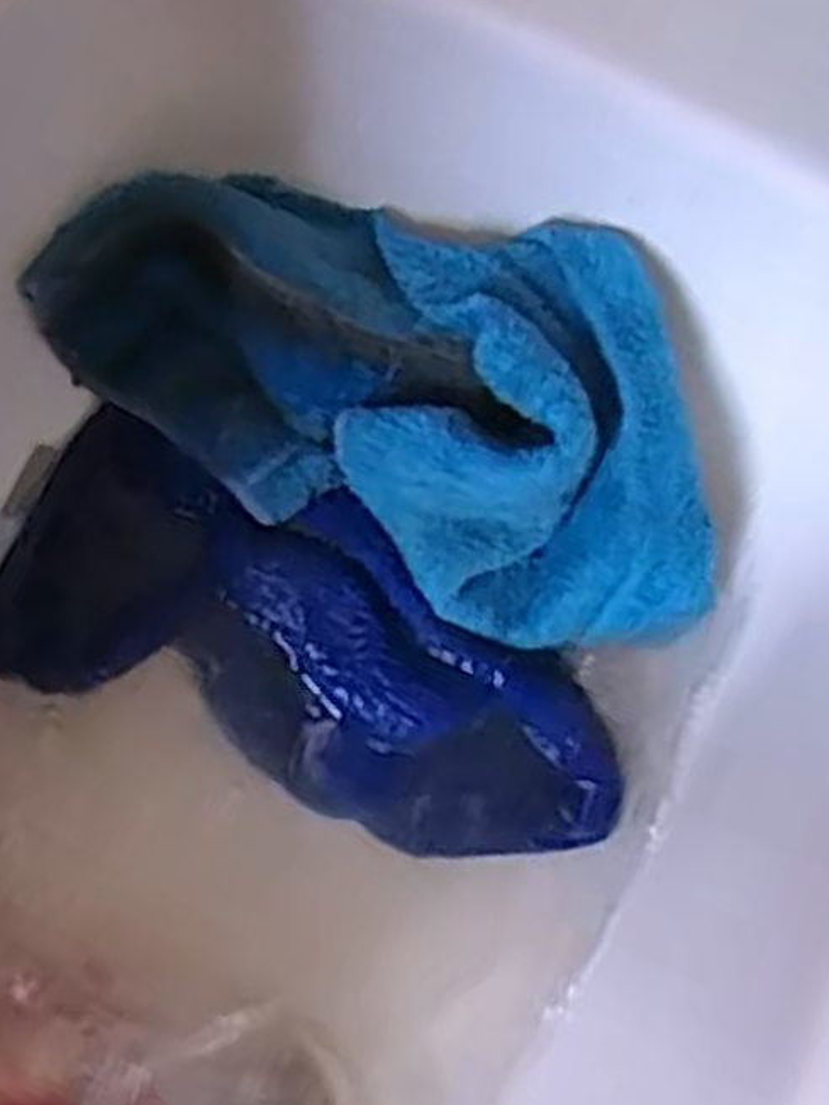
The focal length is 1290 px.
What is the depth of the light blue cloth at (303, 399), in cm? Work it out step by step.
Opposite edges: (26, 308), (687, 403)
Physical size ≈ 20.3 cm
Size in pixels = √((687 - 26)² + (403 - 308)²) = 668 px
Depth = focal length × physical size / size in pixels = 1290 × 20.3 / 668 = 39.2 cm
